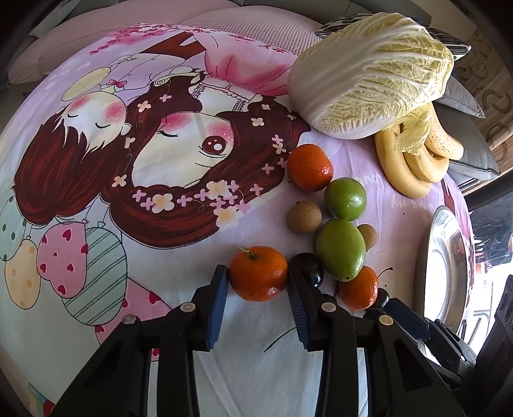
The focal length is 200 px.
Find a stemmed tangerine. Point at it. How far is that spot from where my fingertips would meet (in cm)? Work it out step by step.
Where the fingertips would meet: at (255, 271), depth: about 13.1 cm
Stemmed tangerine: at (256, 268), depth: about 11.2 cm
Forward = object depth - fingertip depth = 11.2 - 13.1 = -1.9 cm
Right of the fingertips: about 0.1 cm
Down from the fingertips: about -0.7 cm
Straight-line distance = sqrt(forward^2 + right^2 + down^2) = sqrt((-1.9)^2 + 0.1^2 + (-0.7)^2) = 2.0 cm
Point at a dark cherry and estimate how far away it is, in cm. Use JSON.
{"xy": [309, 269], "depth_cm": 12.8}
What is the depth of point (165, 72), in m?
0.15
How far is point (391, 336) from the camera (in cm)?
5.4
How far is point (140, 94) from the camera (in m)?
0.14
